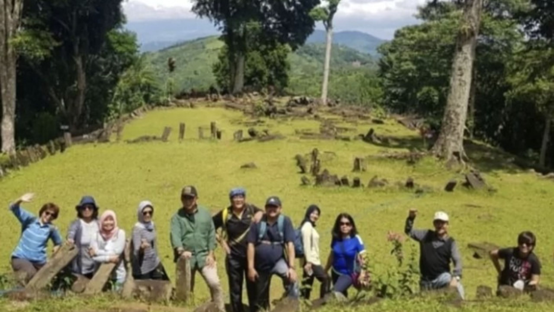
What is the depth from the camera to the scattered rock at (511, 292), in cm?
818.0
